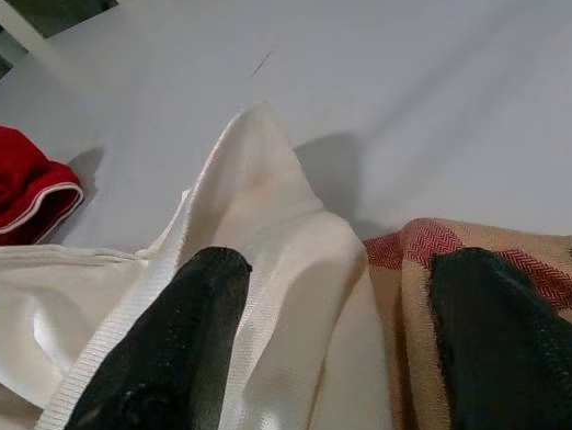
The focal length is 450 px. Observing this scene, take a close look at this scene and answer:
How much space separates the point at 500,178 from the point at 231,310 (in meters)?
0.106

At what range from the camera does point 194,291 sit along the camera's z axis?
8.0 cm

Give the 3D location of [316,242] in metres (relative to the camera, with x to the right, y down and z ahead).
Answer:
(0.010, 0.009, 0.144)

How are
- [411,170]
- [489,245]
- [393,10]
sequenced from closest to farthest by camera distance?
[489,245] → [411,170] → [393,10]

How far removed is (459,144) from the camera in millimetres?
166

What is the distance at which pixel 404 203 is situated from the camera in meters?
0.163

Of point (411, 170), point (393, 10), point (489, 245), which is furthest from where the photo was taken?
point (393, 10)

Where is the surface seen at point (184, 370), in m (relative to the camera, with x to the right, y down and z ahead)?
(-0.015, 0.023, 0.065)

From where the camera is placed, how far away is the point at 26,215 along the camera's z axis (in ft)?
0.993

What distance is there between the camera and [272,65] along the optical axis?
299 millimetres

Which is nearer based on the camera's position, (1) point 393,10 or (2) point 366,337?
(2) point 366,337

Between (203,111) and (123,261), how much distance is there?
0.450 feet

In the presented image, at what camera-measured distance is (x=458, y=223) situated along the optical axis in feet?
0.428

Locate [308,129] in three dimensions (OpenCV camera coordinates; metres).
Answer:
(0.012, -0.044, 0.227)

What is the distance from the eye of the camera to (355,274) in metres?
0.131

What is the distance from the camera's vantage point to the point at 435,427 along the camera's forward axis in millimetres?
88

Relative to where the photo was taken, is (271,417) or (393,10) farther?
(393,10)

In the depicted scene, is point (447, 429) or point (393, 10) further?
point (393, 10)

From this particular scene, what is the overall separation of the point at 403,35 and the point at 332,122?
66mm

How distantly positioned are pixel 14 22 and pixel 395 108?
1.301 m

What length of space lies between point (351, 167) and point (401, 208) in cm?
3.9

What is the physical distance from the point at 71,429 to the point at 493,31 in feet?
0.707

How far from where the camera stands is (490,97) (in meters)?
0.172
